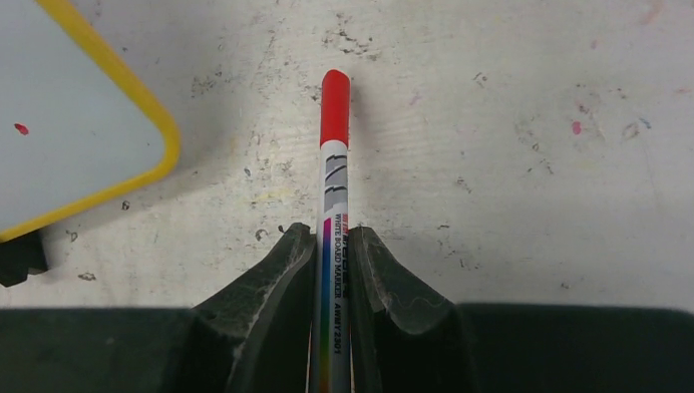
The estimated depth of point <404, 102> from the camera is 19.7 cm.
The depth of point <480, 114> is 19.0 cm.
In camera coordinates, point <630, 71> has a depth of 17.8 cm.
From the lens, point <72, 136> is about 17.3 cm away.
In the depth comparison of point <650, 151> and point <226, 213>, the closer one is point <650, 151>.
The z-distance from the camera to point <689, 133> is 17.3 cm.
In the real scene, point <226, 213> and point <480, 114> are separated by 12.8 cm, point to point.
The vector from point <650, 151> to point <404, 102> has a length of 10.2 cm.
